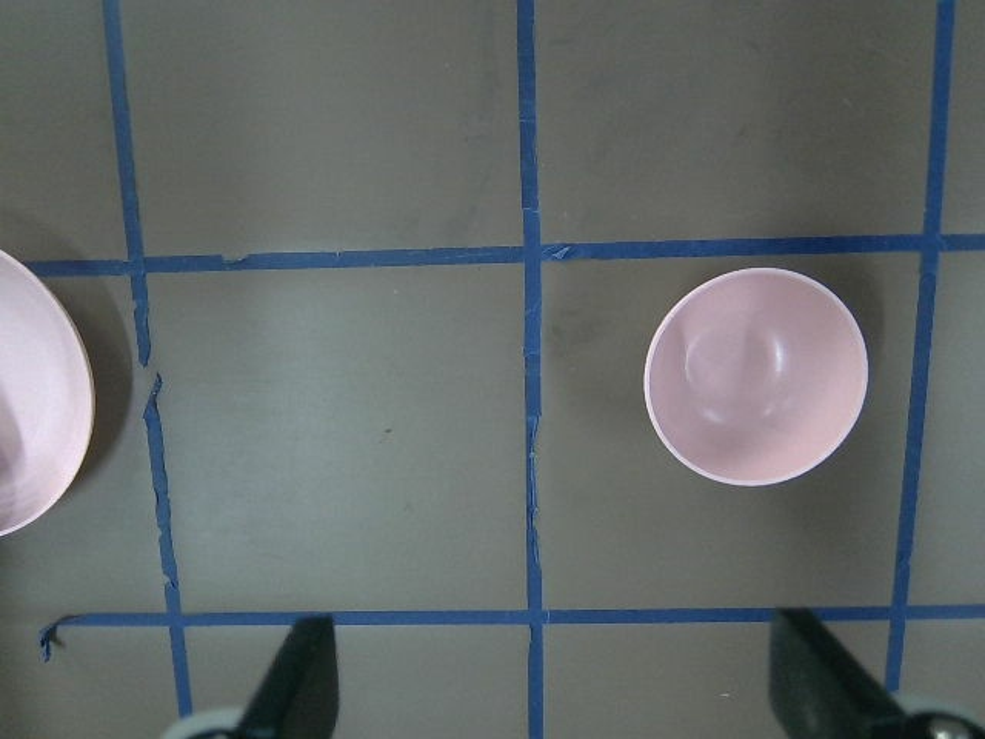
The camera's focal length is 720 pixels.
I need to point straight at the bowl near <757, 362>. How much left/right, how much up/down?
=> 14.5 centimetres right; 3.5 centimetres up
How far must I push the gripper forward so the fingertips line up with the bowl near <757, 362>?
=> 28.0 centimetres
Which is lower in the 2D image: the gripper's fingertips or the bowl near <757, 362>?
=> the gripper's fingertips
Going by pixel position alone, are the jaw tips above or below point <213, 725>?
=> above
